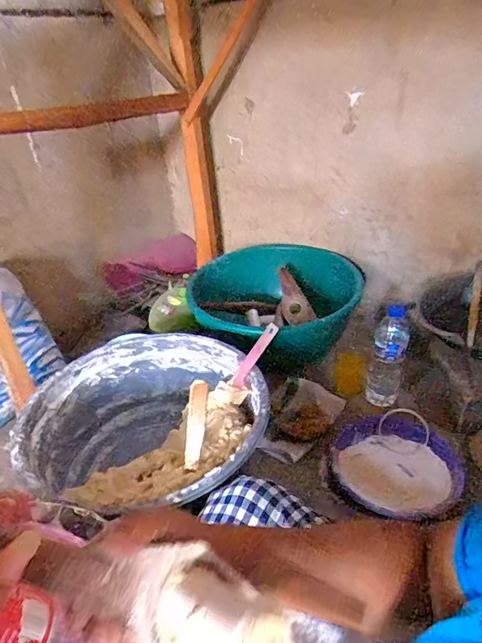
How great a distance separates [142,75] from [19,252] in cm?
51.8

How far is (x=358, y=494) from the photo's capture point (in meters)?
0.748

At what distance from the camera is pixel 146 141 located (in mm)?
1192

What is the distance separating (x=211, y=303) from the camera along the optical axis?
1.183m

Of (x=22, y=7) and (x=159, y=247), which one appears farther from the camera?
(x=159, y=247)

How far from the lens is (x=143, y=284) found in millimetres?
1293

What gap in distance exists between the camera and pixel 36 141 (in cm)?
102.8

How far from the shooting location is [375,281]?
1.188 metres

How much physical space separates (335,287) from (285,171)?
1.131 ft

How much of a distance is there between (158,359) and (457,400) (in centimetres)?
59.6

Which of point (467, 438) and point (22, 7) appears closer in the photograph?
point (467, 438)

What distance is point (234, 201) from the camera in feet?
4.268

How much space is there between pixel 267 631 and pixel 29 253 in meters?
1.089

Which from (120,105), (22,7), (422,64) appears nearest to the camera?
(422,64)

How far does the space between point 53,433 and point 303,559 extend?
24.03 inches

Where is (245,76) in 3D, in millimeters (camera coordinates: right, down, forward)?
(11, -619, 1108)

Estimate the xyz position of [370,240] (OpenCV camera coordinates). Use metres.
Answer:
(0.336, -0.210, 1.137)

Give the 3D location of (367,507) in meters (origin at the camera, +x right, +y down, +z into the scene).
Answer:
(0.209, 0.307, 0.723)

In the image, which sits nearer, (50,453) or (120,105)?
(50,453)

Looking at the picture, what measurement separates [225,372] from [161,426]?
0.203 metres

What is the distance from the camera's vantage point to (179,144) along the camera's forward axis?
3.932 feet

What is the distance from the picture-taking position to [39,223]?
1.082m

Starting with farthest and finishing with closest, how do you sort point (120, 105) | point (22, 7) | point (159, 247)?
1. point (159, 247)
2. point (120, 105)
3. point (22, 7)
